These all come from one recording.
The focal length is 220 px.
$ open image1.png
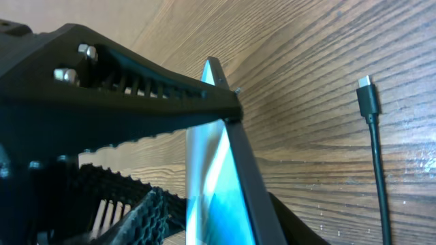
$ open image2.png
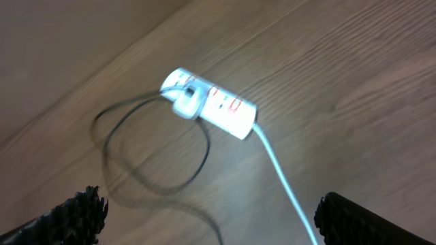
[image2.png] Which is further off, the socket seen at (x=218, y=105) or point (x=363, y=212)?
the socket seen at (x=218, y=105)
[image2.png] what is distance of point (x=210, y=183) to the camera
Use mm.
~444 millimetres
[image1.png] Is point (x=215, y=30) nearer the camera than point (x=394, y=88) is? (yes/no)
no
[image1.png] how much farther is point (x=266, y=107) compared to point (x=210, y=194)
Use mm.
~139 millimetres
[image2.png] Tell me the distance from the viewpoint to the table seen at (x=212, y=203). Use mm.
~439 millimetres
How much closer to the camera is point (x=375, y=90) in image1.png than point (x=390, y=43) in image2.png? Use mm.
245 millimetres
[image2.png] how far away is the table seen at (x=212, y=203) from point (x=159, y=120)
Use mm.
~210 millimetres
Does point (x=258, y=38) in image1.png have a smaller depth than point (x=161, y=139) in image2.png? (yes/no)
yes
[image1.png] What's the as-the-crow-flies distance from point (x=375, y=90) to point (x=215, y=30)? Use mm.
~231 millimetres
